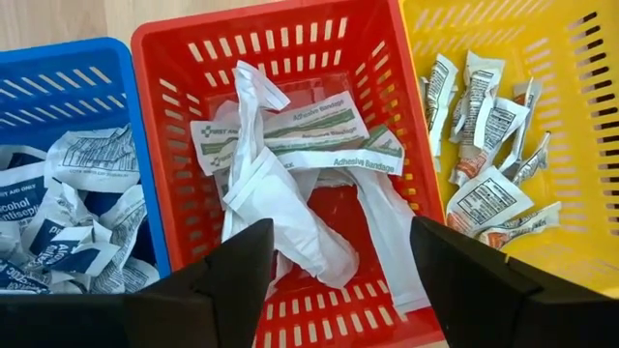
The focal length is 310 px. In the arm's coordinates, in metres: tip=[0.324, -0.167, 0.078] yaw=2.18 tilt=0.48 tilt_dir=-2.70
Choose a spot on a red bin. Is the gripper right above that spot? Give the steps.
Red bin: pixel (175, 58)
Spot straight below the gripper: (324, 224)
Offset right in the picture: about -0.070 m
Offset up in the picture: about 0.076 m
Picture right, in the arm's axes = (cos(yaw), sin(yaw)) = (cos(2.18), sin(2.18)) = (-0.572, 0.820)
Picture up, in the arm's axes = (-sin(yaw), cos(yaw)) = (-0.820, -0.572)
Move = offset right * picture right + offset up * picture up = -0.070 * (-0.572, 0.820) + 0.076 * (-0.820, -0.572) = (-0.022, -0.101) m
Target = tip + move = (0.324, -0.167) + (-0.022, -0.101) = (0.302, -0.268) m
Length of the move = sqrt((-0.022)^2 + (-0.101)^2) = 0.103 m
Lined up (within 0.02 m)? 0.103 >= 0.02, so no
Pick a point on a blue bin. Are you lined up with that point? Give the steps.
Blue bin: pixel (58, 88)
Spot straight below the gripper: (324, 224)
Offset right in the picture: about -0.124 m
Offset up in the picture: about 0.062 m
Picture right, in the arm's axes = (cos(yaw), sin(yaw)) = (cos(2.18), sin(2.18)) = (-0.572, 0.820)
Picture up, in the arm's axes = (-sin(yaw), cos(yaw)) = (-0.820, -0.572)
Move = offset right * picture right + offset up * picture up = -0.124 * (-0.572, 0.820) + 0.062 * (-0.820, -0.572) = (0.020, -0.137) m
Target = tip + move = (0.324, -0.167) + (0.020, -0.137) = (0.344, -0.304) m
Length of the move = sqrt(0.020^2 + (-0.137)^2) = 0.138 m
Lined up (within 0.02 m)? 0.138 >= 0.02, so no
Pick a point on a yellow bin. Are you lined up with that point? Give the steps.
Yellow bin: pixel (580, 145)
Spot straight below the gripper: (324, 224)
Offset right in the picture: about 0.143 m
Offset up in the picture: about 0.043 m
Picture right, in the arm's axes = (cos(yaw), sin(yaw)) = (cos(2.18), sin(2.18)) = (-0.572, 0.820)
Picture up, in the arm's axes = (-sin(yaw), cos(yaw)) = (-0.820, -0.572)
Move = offset right * picture right + offset up * picture up = 0.143 * (-0.572, 0.820) + 0.043 * (-0.820, -0.572) = (-0.117, 0.093) m
Target = tip + move = (0.324, -0.167) + (-0.117, 0.093) = (0.207, -0.074) m
Length of the move = sqrt((-0.117)^2 + 0.093^2) = 0.149 m
Lined up (within 0.02 m)? 0.149 >= 0.02, so no
